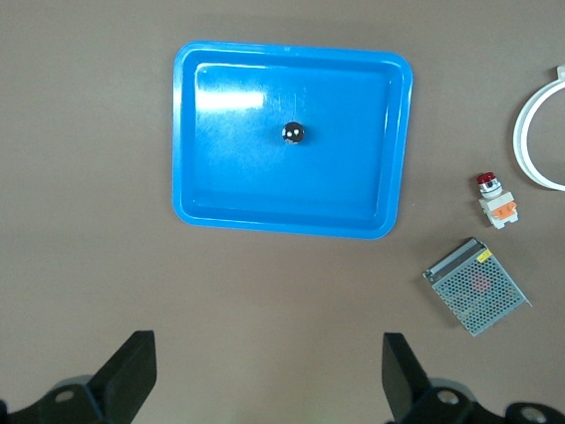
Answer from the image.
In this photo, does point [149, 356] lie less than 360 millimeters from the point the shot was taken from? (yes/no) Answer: Yes
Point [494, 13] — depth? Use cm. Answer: 52.2 centimeters
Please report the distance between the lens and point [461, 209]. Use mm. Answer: 583 millimeters
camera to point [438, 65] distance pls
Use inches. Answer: 21.3 inches
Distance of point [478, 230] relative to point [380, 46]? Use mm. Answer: 315 millimeters
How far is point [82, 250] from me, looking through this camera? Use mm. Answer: 638 millimeters
